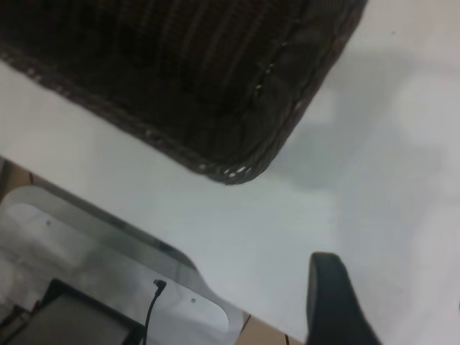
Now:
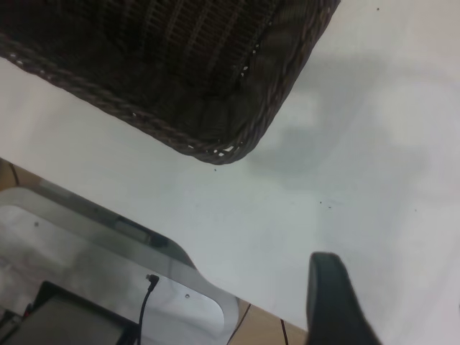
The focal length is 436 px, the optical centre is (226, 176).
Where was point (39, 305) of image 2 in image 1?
[48, 302]
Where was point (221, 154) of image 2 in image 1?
[232, 175]
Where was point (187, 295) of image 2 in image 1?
[193, 300]
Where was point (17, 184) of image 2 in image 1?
[31, 182]
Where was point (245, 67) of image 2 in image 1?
[259, 86]
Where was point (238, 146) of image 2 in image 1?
[250, 167]
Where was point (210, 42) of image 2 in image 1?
[225, 59]
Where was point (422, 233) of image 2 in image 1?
[429, 256]
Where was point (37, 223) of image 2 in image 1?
[48, 222]
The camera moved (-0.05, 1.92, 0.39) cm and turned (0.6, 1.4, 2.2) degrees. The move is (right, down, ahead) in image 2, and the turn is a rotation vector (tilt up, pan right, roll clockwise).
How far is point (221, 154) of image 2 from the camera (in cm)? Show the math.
Same point in image 1: (232, 175)
Lens distortion: small
With the camera's turn undone = (232, 175) rotated by (-0.6, -1.4, -2.2) degrees = (221, 180)
Disparity in y = 180 − 154 = 26 px
Pixels from centre = 180 − 176 = 4 px
Depth = (focal length × move down − pixels from centre × move ahead) ÷ disparity = (436 × 1.92 − 4 × 0.39) ÷ 26 = (837.12 − 1.56) ÷ 26 = 835.56 ÷ 26 = 32.1 cm
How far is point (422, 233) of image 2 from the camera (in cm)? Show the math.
Same point in image 1: (429, 256)
Lens distortion: small
With the camera's turn undone = (429, 256) rotated by (-0.6, -1.4, -2.2) degrees = (420, 252)
Disparity in y = 252 − 233 = 19 px
Pixels from centre = 252 − 176 = 76 px
Depth = (focal length × move down − pixels from centre × move ahead) ÷ disparity = (436 × 1.92 − 76 × 0.39) ÷ 19 = (837.12 − 29.64) ÷ 19 = 807.48 ÷ 19 = 42.5 cm
